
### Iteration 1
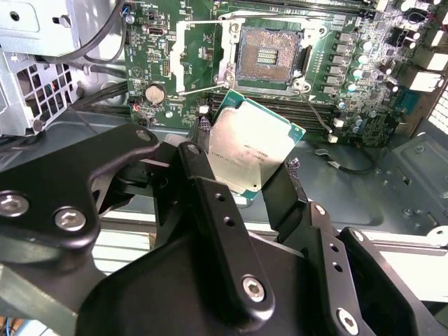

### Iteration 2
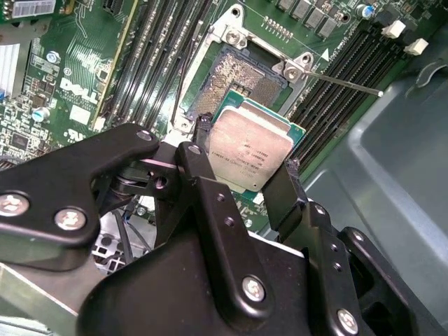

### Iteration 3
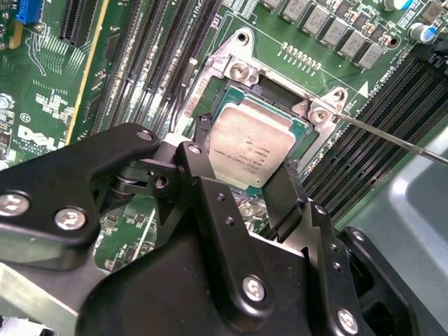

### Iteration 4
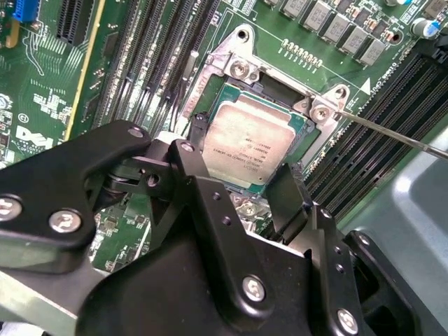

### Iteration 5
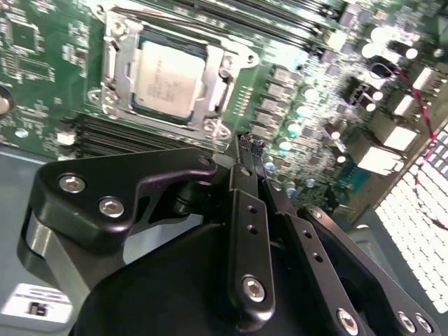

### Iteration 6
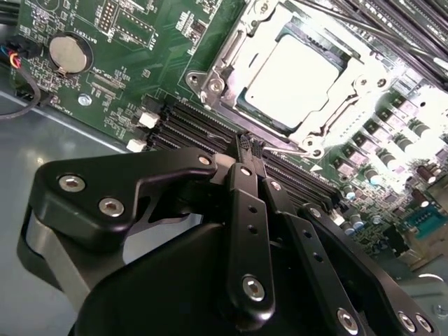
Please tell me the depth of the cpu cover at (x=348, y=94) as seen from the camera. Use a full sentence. The distance between the camera and the cpu cover at (x=348, y=94) comes out to 16.3 cm.
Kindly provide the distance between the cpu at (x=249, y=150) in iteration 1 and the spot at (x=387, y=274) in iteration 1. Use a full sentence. Going straight from the cpu at (x=249, y=150) in iteration 1 to the spot at (x=387, y=274) in iteration 1 covers 8.6 cm.
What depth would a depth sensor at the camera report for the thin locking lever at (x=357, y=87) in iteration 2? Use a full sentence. Seen from the camera, the thin locking lever at (x=357, y=87) in iteration 2 lies at a depth of 13.8 cm.
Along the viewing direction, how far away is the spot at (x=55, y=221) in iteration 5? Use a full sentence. In camera coordinates, the spot at (x=55, y=221) in iteration 5 has a depth of 6.9 cm.
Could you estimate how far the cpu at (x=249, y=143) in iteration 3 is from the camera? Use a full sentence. The depth of the cpu at (x=249, y=143) in iteration 3 is 14.3 cm.
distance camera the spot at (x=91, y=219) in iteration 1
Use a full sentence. The spot at (x=91, y=219) in iteration 1 lies at roughly 6.5 cm from the camera.
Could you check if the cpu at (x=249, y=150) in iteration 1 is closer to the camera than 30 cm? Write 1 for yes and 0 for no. 1
